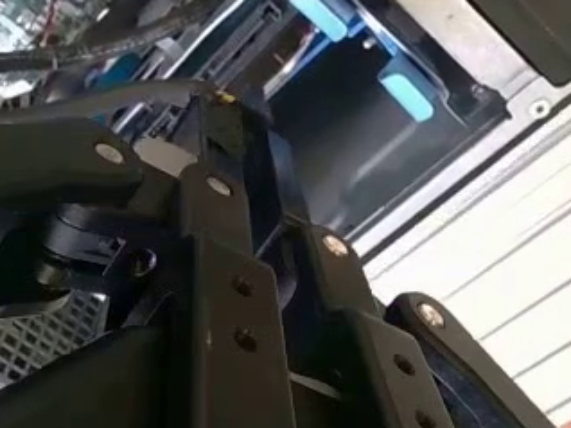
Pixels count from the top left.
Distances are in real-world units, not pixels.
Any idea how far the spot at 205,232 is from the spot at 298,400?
2.7 cm
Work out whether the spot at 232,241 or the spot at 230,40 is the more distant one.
The spot at 230,40
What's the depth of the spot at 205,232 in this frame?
10.1 cm
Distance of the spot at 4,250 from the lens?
9.8 cm
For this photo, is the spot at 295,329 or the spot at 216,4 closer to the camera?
The spot at 295,329
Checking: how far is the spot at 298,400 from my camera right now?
8.9 cm
